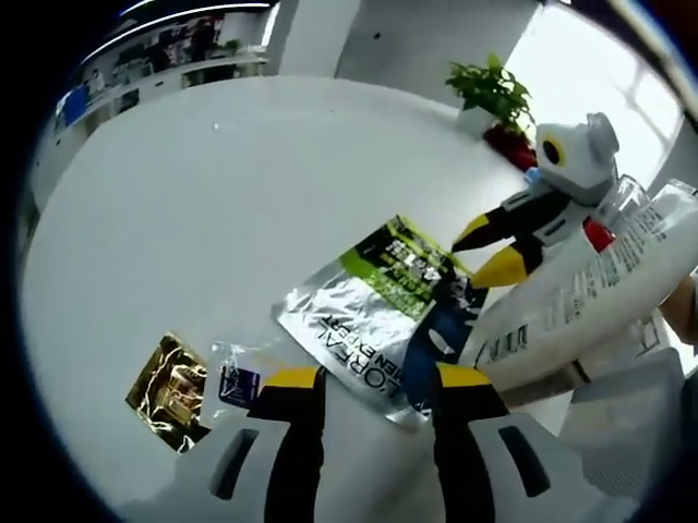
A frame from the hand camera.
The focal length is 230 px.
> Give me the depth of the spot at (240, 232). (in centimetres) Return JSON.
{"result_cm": 16.1}
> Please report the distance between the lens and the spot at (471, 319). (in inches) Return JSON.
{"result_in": 6.9}
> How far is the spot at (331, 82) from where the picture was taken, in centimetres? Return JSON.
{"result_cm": 66.6}
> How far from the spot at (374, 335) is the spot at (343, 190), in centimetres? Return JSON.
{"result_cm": 15.4}
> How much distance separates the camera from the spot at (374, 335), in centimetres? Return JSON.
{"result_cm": 14.6}
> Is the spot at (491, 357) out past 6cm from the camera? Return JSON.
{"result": true}
